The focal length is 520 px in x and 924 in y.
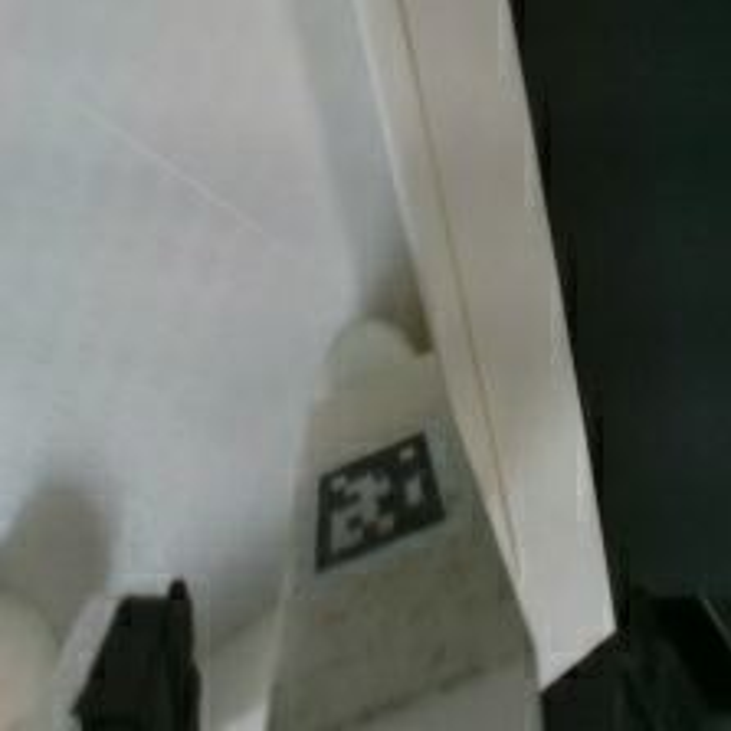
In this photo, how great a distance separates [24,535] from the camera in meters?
0.143

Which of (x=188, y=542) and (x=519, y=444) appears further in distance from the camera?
(x=188, y=542)

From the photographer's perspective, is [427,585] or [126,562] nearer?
[427,585]

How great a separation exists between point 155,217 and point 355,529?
81mm

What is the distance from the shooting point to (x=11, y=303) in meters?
0.133

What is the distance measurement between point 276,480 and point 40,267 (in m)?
0.067

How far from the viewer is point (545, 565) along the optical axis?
128 millimetres

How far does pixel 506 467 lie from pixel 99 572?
112 millimetres

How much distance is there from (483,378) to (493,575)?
0.182 feet

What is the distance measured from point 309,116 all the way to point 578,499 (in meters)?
0.085

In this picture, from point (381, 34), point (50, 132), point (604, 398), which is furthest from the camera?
point (604, 398)

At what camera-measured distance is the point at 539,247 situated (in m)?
0.114

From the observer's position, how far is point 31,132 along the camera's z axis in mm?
127

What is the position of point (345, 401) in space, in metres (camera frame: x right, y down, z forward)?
(-0.004, 0.005, 0.115)

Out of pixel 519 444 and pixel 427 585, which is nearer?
pixel 427 585

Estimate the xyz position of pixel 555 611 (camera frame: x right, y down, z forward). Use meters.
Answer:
(0.048, 0.035, 0.130)

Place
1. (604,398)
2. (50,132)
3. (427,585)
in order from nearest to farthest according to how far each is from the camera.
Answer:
(427,585), (50,132), (604,398)

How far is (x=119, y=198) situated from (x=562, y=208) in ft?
0.379

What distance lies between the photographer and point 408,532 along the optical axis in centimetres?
7.7

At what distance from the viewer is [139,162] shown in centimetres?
13.0

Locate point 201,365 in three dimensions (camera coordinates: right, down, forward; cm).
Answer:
(-4.4, 0.0, 13.9)

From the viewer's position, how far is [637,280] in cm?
14.5

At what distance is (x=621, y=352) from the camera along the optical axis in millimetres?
148
